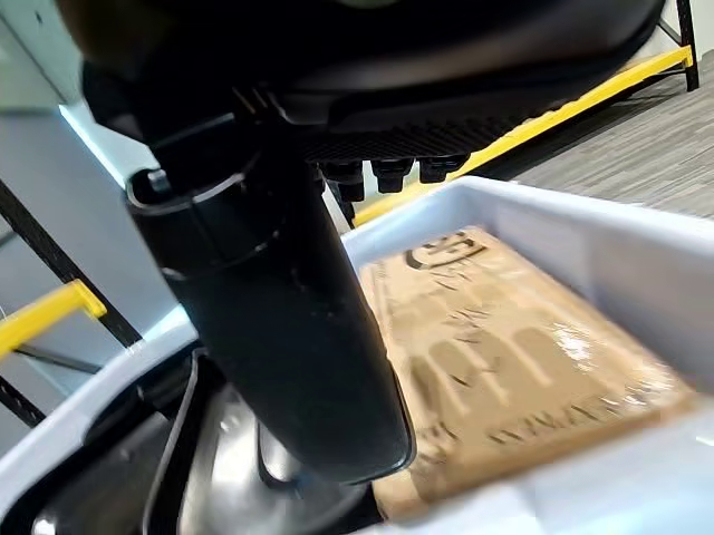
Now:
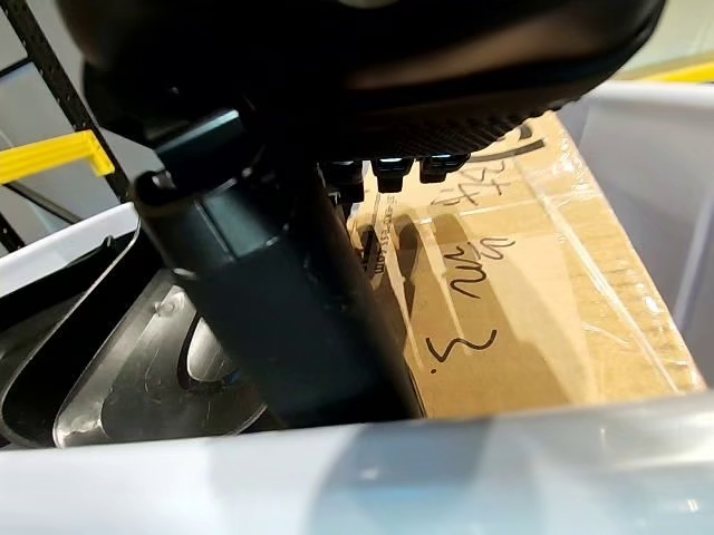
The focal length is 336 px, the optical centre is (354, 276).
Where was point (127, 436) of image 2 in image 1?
out of view
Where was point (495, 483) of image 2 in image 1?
out of view
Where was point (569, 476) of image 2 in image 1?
out of view
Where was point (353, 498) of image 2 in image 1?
out of view
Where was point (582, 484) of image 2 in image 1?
out of view
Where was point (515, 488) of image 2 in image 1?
out of view
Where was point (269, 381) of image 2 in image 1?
on the gripper
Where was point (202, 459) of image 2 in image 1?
out of view
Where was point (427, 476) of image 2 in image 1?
out of view
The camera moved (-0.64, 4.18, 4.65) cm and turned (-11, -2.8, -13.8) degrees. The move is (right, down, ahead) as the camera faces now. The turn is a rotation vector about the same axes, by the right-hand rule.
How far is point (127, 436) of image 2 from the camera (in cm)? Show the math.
Same point in image 1: out of view, so can't triangulate
Depth by eye ≈ 15.4 cm
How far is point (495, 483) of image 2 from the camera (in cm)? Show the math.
Same point in image 1: out of view, so can't triangulate
Depth by eye ≈ 4.8 cm
